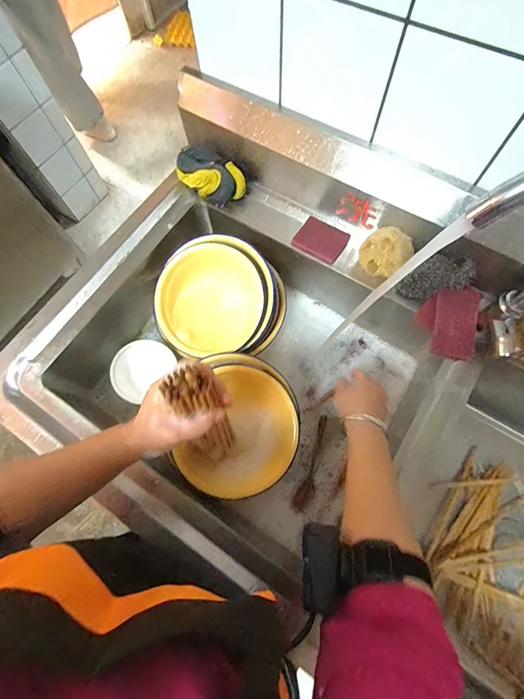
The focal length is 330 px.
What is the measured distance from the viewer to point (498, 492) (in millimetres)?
582

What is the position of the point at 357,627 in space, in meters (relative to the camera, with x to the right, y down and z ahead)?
(0.074, 0.213, 0.252)

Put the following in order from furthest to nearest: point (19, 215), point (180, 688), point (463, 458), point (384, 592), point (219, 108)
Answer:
point (19, 215) > point (463, 458) > point (219, 108) > point (384, 592) > point (180, 688)

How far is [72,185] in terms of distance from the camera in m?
1.46

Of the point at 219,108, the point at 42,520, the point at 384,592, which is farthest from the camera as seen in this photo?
the point at 219,108

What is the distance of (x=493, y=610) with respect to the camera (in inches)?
21.29

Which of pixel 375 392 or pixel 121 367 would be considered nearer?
pixel 375 392

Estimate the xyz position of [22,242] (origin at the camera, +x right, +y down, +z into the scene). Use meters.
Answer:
(-1.187, -0.530, 1.638)

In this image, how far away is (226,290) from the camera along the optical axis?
2.028 ft

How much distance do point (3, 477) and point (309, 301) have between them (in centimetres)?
55.1

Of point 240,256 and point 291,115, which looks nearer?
point 291,115

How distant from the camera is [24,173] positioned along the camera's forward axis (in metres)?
1.33

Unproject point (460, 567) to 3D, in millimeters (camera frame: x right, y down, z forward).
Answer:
(327, 359, 540)

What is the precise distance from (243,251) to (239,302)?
0.10 meters

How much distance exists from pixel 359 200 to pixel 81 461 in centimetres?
50.5

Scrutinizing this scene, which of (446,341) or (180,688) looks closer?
(180,688)

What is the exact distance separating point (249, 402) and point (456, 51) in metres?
0.52

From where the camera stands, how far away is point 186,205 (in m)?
0.61

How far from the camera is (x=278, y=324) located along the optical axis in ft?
1.98

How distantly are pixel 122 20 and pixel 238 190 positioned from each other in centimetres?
227.3

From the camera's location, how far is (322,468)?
0.58m

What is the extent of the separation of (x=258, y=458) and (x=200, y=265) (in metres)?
0.35

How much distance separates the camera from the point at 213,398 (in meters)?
0.34
